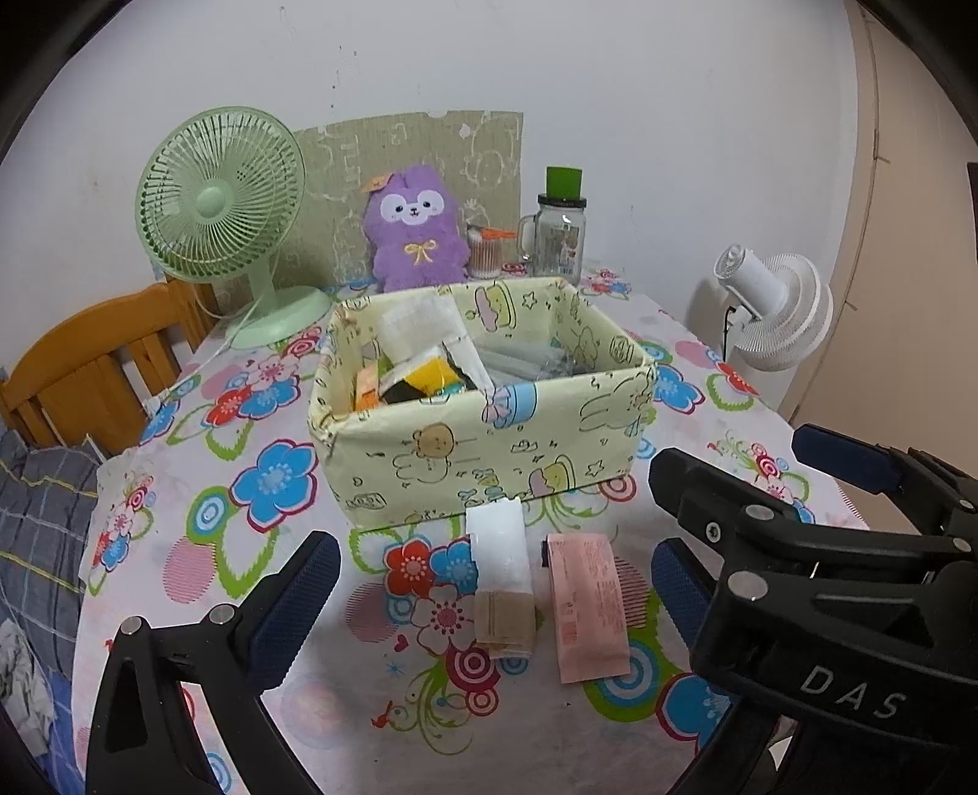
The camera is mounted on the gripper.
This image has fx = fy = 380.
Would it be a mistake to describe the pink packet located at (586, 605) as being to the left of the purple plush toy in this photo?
yes
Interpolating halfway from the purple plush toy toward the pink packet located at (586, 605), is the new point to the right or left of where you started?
right
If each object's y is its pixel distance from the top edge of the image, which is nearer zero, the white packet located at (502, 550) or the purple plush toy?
the purple plush toy
